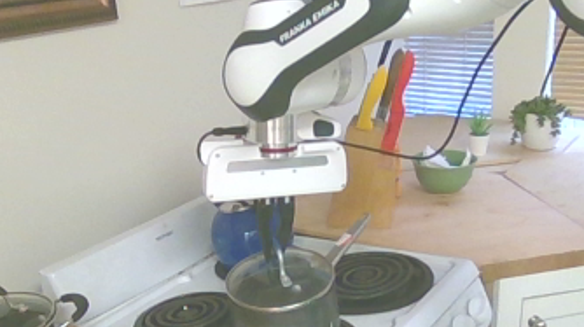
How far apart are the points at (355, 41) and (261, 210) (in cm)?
33.7
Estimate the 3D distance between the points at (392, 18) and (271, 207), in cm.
36.9
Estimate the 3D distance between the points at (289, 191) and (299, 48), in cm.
27.3
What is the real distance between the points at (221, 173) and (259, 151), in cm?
6.0
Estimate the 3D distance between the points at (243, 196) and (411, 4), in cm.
37.6
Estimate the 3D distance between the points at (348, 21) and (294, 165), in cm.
30.0
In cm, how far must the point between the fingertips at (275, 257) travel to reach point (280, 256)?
1.4
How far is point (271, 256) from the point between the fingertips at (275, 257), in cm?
1.6
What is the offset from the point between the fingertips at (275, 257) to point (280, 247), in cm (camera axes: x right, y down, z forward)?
0.8, -1.5, -1.6
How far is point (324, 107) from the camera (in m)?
0.83
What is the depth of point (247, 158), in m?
0.93
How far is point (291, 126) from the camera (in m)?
0.90
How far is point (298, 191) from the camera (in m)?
0.96
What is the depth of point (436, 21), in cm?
66.0
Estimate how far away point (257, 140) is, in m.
0.91
